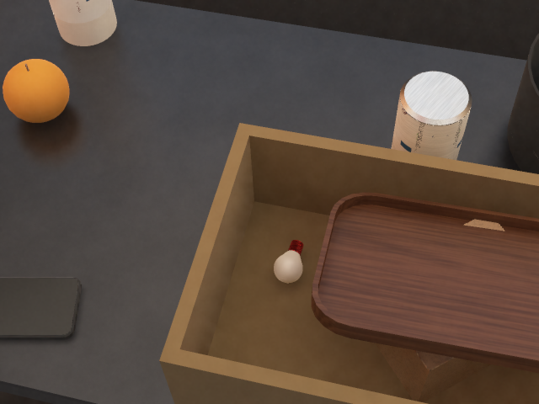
What's the distance to the bulb located at (290, 263) from the camera position?
[1] 50 centimeters
[2] 31 centimeters
[3] 82 centimeters
3
What's the distance to the can located at (432, 114) from the camera position?
[1] 82 centimeters
[2] 143 centimeters
1
What's the distance to the point at (441, 326) from the camera position?
[1] 67 centimeters
[2] 141 centimeters
[3] 294 centimeters
[4] 613 centimeters
1
What's the distance to the point at (58, 161) from the camera position?
[1] 57 centimeters
[2] 94 centimeters
[3] 155 centimeters
2
What's the distance to the point at (144, 84) from the camera position?
[1] 215 centimeters
[2] 100 centimeters
2
What's the distance to the point at (520, 395) from the camera position?
[1] 24 centimeters
[2] 43 centimeters
[3] 77 centimeters
3
Please estimate how far the bulb located at (290, 263) lies from the can located at (432, 114).
[1] 38 centimeters
[2] 68 centimeters
[3] 21 centimeters
[4] 12 centimeters
3
